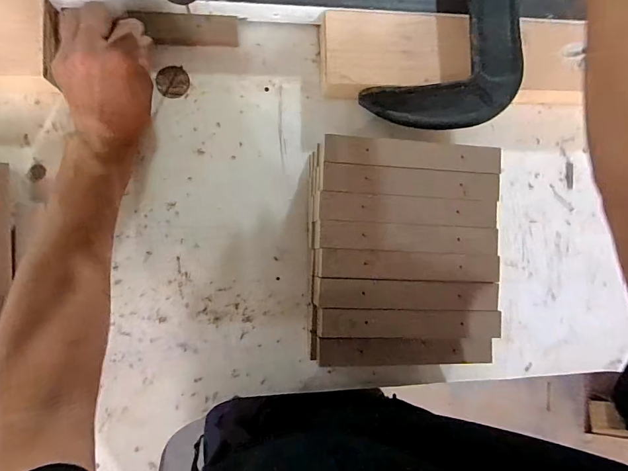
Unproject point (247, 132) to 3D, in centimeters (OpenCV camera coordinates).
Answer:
(-7.3, -11.3, 41.5)

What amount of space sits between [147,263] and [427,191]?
0.295 m

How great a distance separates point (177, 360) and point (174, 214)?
6.09 inches

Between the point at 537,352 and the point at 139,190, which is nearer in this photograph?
the point at 139,190

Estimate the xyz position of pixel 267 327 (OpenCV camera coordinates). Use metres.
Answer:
(-0.051, 0.100, 0.410)

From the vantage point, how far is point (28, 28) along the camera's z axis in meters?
0.364

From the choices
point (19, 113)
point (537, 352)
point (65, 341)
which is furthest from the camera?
point (537, 352)

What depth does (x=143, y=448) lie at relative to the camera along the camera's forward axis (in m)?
0.393

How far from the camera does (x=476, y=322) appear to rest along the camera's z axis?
0.362 m

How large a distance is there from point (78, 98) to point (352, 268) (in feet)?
0.950

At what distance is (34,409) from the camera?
0.268 metres

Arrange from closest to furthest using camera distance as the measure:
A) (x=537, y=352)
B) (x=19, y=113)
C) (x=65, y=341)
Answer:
(x=65, y=341) → (x=19, y=113) → (x=537, y=352)

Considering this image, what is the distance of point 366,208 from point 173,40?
0.272m

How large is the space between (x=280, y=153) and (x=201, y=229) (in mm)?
119

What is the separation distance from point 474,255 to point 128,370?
36.7 cm

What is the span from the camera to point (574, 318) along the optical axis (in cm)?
46.2

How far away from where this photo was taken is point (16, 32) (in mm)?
363

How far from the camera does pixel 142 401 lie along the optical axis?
39.2 centimetres

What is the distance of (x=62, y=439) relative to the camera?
0.898 ft

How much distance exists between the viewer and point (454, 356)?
1.221ft

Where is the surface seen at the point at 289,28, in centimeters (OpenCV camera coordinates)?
(-2.7, -23.2, 42.3)

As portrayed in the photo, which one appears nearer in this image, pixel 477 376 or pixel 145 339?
pixel 145 339

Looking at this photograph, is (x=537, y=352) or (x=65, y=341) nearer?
(x=65, y=341)
